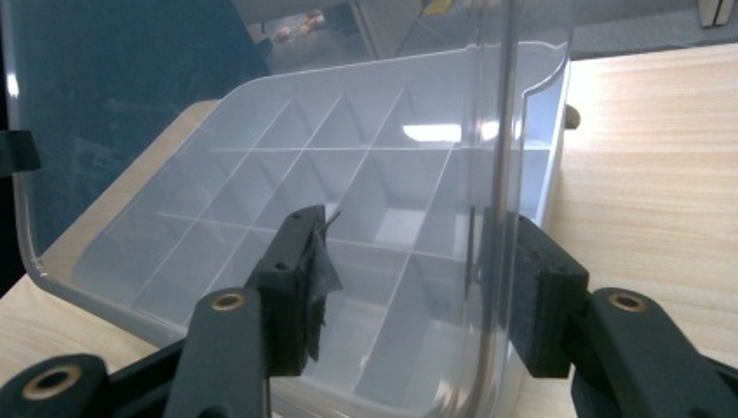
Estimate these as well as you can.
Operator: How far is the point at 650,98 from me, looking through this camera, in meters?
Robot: 0.283
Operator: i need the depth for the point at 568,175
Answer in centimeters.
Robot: 26.6
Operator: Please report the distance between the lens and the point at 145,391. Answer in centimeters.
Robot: 6.3
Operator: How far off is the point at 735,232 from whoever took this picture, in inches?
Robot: 8.1
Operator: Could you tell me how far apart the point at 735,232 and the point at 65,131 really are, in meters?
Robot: 0.383
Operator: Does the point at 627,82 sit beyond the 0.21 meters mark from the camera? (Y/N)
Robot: Y
